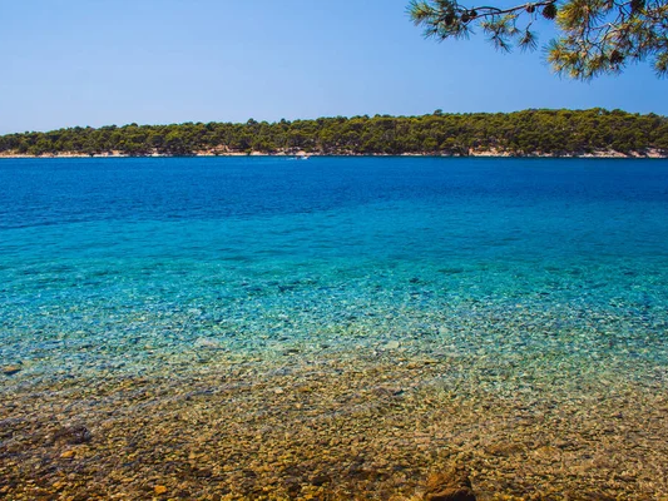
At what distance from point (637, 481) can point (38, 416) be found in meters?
7.20

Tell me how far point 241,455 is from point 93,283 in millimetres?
9809

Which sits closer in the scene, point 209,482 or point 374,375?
point 209,482

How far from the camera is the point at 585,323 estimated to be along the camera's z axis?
35.7ft

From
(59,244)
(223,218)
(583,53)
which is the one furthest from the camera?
(223,218)

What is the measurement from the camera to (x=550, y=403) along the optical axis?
23.8 feet

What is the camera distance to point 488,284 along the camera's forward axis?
46.7ft

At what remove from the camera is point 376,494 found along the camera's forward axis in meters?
5.15

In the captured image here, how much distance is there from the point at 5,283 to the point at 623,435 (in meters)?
14.4

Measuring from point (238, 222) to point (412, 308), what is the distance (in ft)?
59.1

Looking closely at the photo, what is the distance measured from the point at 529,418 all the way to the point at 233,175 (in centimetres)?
7418

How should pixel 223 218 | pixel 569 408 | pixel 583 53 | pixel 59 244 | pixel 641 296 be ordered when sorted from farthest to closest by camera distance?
pixel 223 218
pixel 59 244
pixel 641 296
pixel 583 53
pixel 569 408

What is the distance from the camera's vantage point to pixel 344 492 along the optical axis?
515 cm

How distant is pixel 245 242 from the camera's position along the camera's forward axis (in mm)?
21358

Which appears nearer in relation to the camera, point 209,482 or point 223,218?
point 209,482

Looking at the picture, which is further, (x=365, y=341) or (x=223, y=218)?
(x=223, y=218)

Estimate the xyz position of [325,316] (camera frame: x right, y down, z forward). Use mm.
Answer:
(-200, 1459, 11085)

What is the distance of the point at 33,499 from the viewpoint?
4.86 metres

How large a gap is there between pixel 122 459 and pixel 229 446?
1207mm

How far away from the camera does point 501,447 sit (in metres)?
6.08

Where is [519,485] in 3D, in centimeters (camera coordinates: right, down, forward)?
(197, 251, 540)

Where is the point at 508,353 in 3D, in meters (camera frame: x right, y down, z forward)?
(3.13, 1.86, 9.10)

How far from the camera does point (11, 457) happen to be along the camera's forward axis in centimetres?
549
